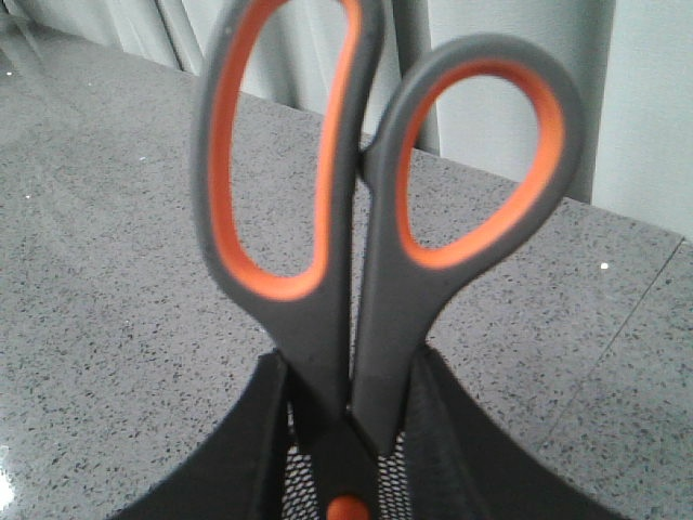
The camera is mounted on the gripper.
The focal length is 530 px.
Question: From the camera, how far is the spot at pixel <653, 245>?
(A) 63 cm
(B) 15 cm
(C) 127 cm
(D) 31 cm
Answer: D

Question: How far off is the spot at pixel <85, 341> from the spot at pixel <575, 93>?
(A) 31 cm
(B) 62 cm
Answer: A

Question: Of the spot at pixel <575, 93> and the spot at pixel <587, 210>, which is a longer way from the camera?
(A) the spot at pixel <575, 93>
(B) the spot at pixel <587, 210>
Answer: B

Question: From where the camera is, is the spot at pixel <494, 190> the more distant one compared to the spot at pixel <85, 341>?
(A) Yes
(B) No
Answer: A

